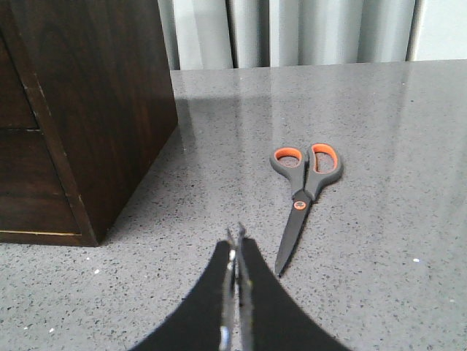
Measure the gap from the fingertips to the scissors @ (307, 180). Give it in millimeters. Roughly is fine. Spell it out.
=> two hundred fifty-five millimetres
